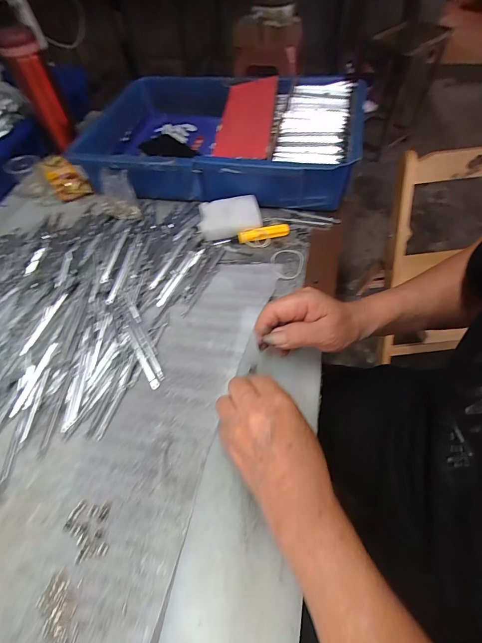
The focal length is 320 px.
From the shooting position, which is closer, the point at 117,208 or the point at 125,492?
the point at 125,492

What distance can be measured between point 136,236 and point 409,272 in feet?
2.260

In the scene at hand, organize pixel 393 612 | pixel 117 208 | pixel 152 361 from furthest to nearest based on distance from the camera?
pixel 117 208, pixel 152 361, pixel 393 612

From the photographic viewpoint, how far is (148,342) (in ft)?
1.162

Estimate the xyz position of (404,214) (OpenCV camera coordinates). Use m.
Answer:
(0.372, -0.243, 0.724)

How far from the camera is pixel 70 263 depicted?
0.402 meters

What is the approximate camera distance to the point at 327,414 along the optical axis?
1.371ft

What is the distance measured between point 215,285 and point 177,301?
0.172 ft

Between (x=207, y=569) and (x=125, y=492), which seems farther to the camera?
(x=125, y=492)

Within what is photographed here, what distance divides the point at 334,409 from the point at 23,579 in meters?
0.345

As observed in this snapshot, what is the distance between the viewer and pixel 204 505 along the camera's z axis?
265 mm

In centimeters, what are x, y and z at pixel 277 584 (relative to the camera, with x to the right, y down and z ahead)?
(2.7, 19.2, 23.2)

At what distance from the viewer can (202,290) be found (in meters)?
0.396

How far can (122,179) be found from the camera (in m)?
0.446

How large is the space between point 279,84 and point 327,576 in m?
0.632

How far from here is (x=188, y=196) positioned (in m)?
0.489

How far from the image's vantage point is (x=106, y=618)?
0.232 metres

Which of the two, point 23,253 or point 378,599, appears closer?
point 378,599

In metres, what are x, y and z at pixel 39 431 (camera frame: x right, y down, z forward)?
(-0.196, 0.106, 0.309)

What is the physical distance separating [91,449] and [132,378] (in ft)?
0.245

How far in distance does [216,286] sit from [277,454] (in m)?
0.229

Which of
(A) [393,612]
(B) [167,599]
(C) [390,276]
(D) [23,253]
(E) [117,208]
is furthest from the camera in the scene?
(C) [390,276]

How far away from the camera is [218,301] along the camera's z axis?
0.384 metres
